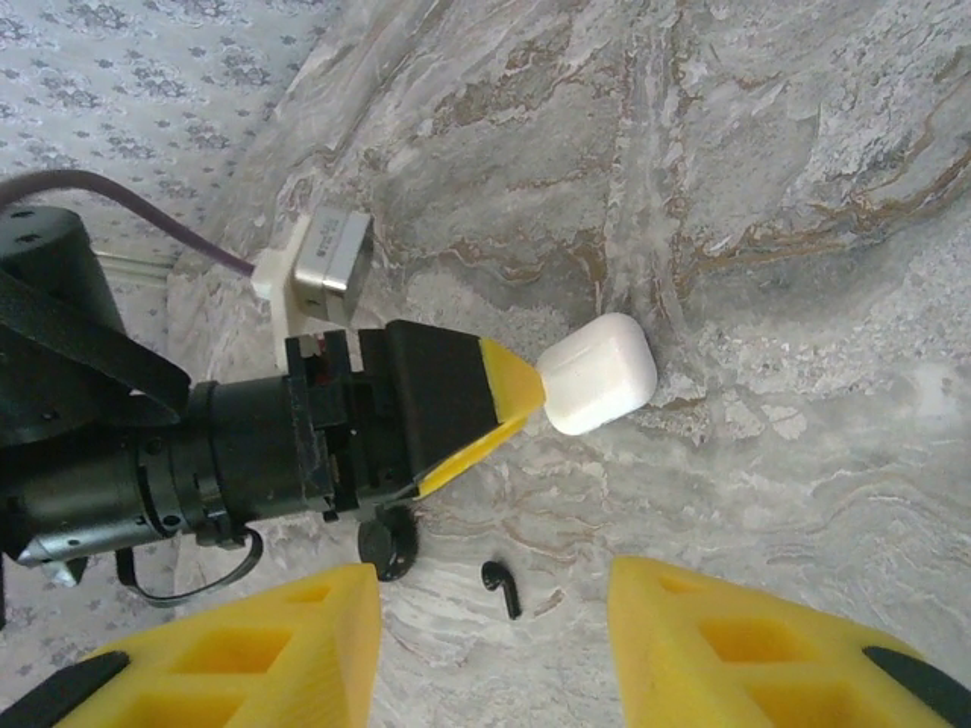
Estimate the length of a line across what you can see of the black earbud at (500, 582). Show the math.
Real size ≈ 2.9 cm
Opposite edges: (484, 563), (520, 606)
Apparent size = sqrt((520 - 484)^2 + (606 - 563)^2) = 56 px
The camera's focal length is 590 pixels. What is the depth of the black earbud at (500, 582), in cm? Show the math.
Depth = focal length * real size / apparent size = 590 * 2.9 / 56 = 30.6 cm
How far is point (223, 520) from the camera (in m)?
0.214
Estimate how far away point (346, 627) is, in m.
0.076
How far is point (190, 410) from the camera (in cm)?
21.3
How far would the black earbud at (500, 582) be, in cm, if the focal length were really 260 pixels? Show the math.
Depth = focal length * real size / apparent size = 260 * 2.9 / 56 = 13.5 cm
